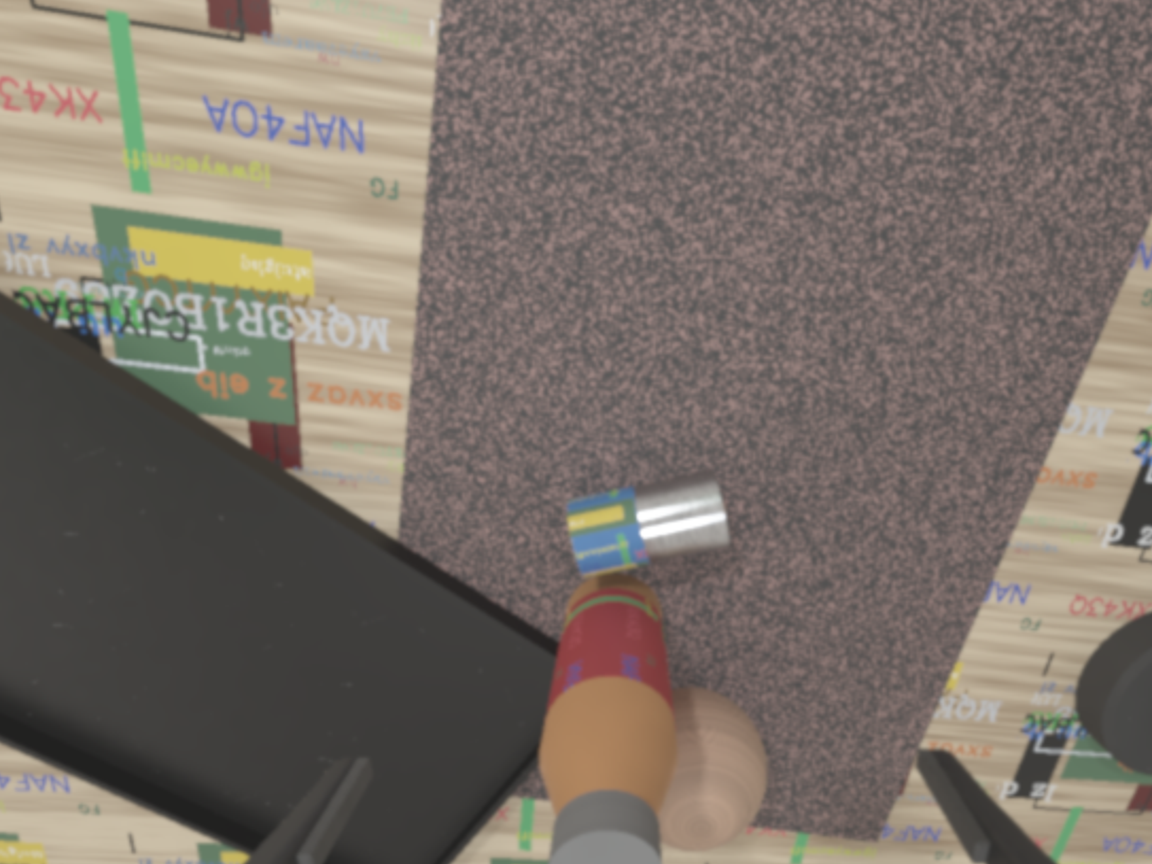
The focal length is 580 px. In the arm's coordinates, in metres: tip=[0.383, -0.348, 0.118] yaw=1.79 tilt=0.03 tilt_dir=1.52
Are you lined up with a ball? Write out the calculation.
Ball: at (711, 773)
Spot straight below the gripper: (635, 517)
Offset right in the image ≈ 0.029 m
Offset up in the image ≈ -0.099 m
Image right, in the arm's axes = (cos(yaw), sin(yaw)) = (cos(1.79), sin(1.79)) = (-0.217, 0.976)
Image up, in the arm's axes = (-sin(yaw), cos(yaw)) = (-0.976, -0.217)
Move = offset right × image right + offset up × image up = 0.029 × (-0.217, 0.976) + (-0.099) × (-0.976, -0.217) = (0.090, 0.050) m
New position = tip + move = (0.383, -0.348) + (0.090, 0.050) = (0.473, -0.298) m
Distance to move = √(0.090² + 0.050²) = 0.103 m
Lined up (within 0.02 m)? 0.103 ≥ 0.02, so no
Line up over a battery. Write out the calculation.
Battery: at (648, 523)
Spot straight below the gripper: (635, 517)
Offset right in the image ≈ 0.005 m
Offset up in the image ≈ -0.002 m
Image right, in the arm's axes = (cos(yaw), sin(yaw)) = (cos(1.79), sin(1.79)) = (-0.217, 0.976)
Image up, in the arm's axes = (-sin(yaw), cos(yaw)) = (-0.976, -0.217)
Move = offset right × image right + offset up × image up = 0.005 × (-0.217, 0.976) + (-0.002) × (-0.976, -0.217) = (0.001, 0.005) m
New position = tip + move = (0.383, -0.348) + (0.001, 0.005) = (0.384, -0.343) m
Distance to move = √(0.001² + 0.005²) = 0.005 m
Lined up before the move (within 0.02 m)? 0.005 < 0.02, so yes
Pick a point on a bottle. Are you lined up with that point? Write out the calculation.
Bottle: at (609, 748)
Spot straight below the gripper: (635, 517)
Offset right in the image ≈ -0.010 m
Offset up in the image ≈ -0.044 m
Image right, in the arm's axes = (cos(yaw), sin(yaw)) = (cos(1.79), sin(1.79)) = (-0.217, 0.976)
Image up, in the arm's axes = (-sin(yaw), cos(yaw)) = (-0.976, -0.217)
Move = offset right × image right + offset up × image up = -0.010 × (-0.217, 0.976) + (-0.044) × (-0.976, -0.217) = (0.045, 0.000) m
New position = tip + move = (0.383, -0.348) + (0.045, 0.000) = (0.428, -0.348) m
Distance to move = √(0.045² + 0.000²) = 0.045 m
Lined up (within 0.02 m)? 0.045 ≥ 0.02, so no
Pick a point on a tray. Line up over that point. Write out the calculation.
Tray: at (225, 625)
Spot straight below the gripper: (635, 517)
Offset right in the image ≈ -0.185 m
Offset up in the image ≈ -0.059 m
Image right, in the arm's axes = (cos(yaw), sin(yaw)) = (cos(1.79), sin(1.79)) = (-0.217, 0.976)
Image up, in the arm's axes = (-sin(yaw), cos(yaw)) = (-0.976, -0.217)
Move = offset right × image right + offset up × image up = -0.185 × (-0.217, 0.976) + (-0.059) × (-0.976, -0.217) = (0.098, -0.168) m
New position = tip + move = (0.383, -0.348) + (0.098, -0.168) = (0.481, -0.516) m
Distance to move = √(0.098² + (-0.168)²) = 0.194 m
Lined up before the move (within 0.02 m)? 0.194 ≥ 0.02, so no
